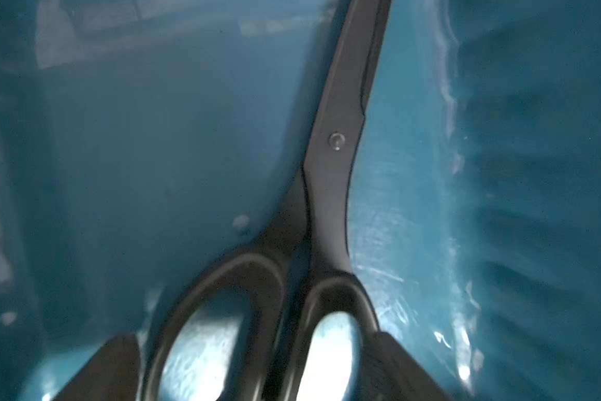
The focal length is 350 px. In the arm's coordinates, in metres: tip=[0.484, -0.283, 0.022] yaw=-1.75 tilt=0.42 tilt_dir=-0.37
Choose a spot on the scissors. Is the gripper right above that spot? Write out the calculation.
Scissors: at (330, 169)
Going straight down, the gripper lands at: (257, 324)
Offset right in the picture ≈ 0.022 m
Offset up in the picture ≈ 0.046 m
Picture right, in the arm's axes = (cos(yaw), sin(yaw)) = (cos(-1.75), sin(-1.75)) = (-0.178, -0.984)
Picture up, in the arm's axes = (-sin(yaw), cos(yaw)) = (0.984, -0.178)
Move = offset right × picture right + offset up × picture up = 0.022 × (-0.178, -0.984) + 0.046 × (0.984, -0.178) = (0.041, -0.030) m
Target = tip + move = (0.484, -0.283) + (0.041, -0.030) = (0.525, -0.313) m
Distance to move = √(0.041² + (-0.030)²) = 0.051 m
Lined up (within 0.02 m)? 0.051 ≥ 0.02, so no
